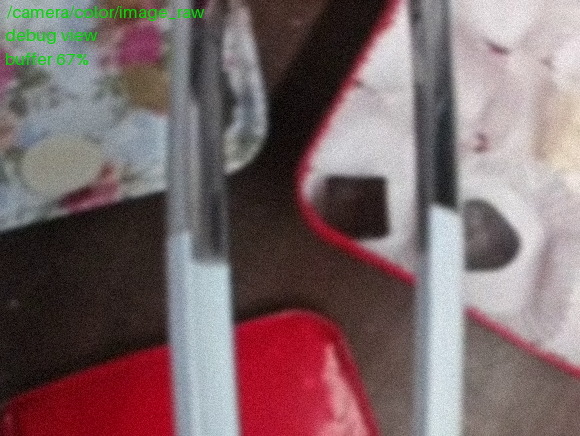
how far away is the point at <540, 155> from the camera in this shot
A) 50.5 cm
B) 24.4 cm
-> B) 24.4 cm
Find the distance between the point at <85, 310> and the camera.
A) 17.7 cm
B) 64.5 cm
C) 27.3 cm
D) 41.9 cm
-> C) 27.3 cm
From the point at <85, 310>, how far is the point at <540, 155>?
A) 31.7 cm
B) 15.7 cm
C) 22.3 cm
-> C) 22.3 cm
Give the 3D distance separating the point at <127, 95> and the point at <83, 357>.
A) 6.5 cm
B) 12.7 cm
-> B) 12.7 cm
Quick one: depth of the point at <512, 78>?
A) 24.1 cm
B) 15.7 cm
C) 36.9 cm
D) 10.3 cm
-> A) 24.1 cm
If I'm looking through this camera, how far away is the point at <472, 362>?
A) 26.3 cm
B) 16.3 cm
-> A) 26.3 cm
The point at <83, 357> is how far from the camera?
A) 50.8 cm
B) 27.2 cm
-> B) 27.2 cm
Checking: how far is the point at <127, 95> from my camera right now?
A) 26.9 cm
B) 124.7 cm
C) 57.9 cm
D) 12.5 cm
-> A) 26.9 cm
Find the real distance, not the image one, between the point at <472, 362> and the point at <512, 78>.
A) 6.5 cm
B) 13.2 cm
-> B) 13.2 cm
